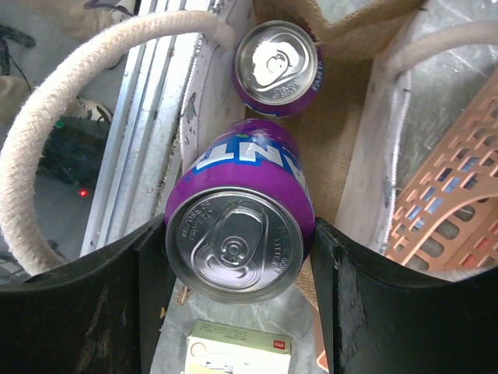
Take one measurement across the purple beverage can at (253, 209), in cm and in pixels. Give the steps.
Actual size ≈ 5.8 cm
Endpoints: (166, 232), (308, 196)
Size in pixels = √((308 - 166)² + (232 - 196)²) = 146 px
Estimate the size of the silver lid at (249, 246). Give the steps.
Actual size ≈ 5.3 cm
Endpoints: (166, 246), (302, 246)
Size in pixels = 302 - 166 = 136 px
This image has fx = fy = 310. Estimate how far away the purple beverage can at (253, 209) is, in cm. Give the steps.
Depth = focal length · actual size / size in pixels = 310 · 5.8 / 146 = 12.3 cm
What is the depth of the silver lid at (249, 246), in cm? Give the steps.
Depth = focal length · actual size / size in pixels = 310 · 5.3 / 136 = 12.1 cm
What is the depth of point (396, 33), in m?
0.197
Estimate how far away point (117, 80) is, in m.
1.127
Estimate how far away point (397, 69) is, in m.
0.160
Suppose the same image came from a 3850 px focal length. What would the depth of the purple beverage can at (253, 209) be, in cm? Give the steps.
Depth = focal length · actual size / size in pixels = 3850 · 5.8 / 146 = 152.9 cm
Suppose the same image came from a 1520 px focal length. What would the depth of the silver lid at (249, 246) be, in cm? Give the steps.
Depth = focal length · actual size / size in pixels = 1520 · 5.3 / 136 = 59.2 cm
